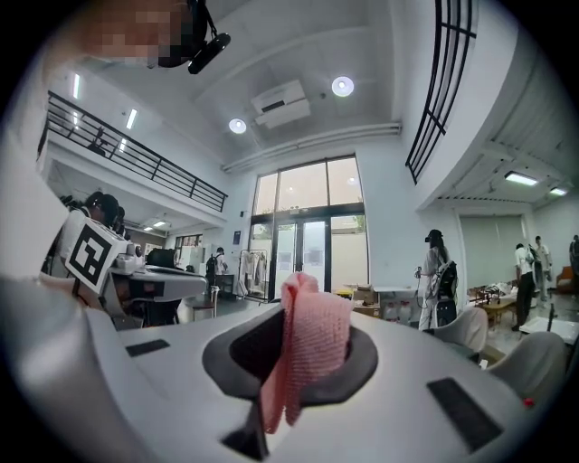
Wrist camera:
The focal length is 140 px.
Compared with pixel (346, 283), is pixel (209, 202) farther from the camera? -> Yes
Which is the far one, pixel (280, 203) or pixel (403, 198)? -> Pixel (280, 203)
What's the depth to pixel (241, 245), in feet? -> Roughly 13.6 feet
